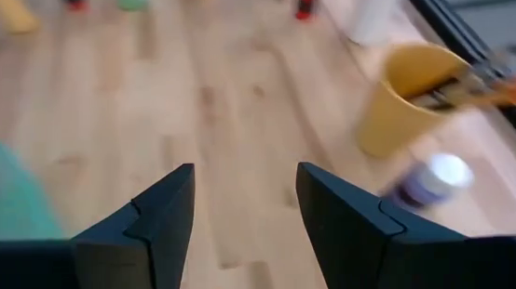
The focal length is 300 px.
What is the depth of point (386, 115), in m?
0.273
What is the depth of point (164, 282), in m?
0.070
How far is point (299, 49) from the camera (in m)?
0.425
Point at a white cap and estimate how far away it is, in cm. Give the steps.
Pixel: (445, 176)
Edge pixels: (429, 192), (461, 159)
Size in the image = sqrt((461 - 429)**2 + (192 - 159)**2) = 46 px
Actual size ~ 3.3 cm
Distance from the camera = focal length * actual size / size in the image = 300 * 3.3 / 46 = 21.5 cm
